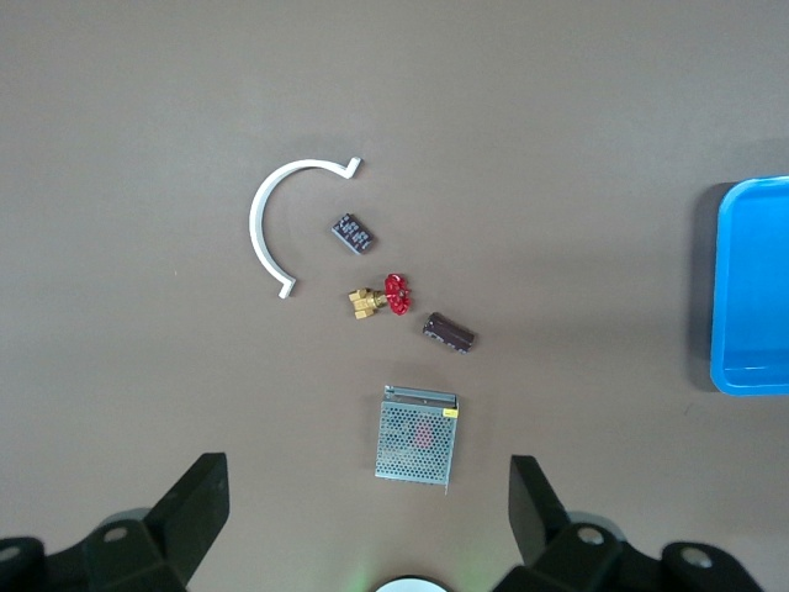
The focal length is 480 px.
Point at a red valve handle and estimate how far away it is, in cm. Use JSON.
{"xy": [396, 286], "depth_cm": 58.3}
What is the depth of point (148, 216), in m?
0.627
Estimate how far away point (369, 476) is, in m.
0.681
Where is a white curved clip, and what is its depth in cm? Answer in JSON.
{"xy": [347, 172], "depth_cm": 57.7}
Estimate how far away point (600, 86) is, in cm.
55.9
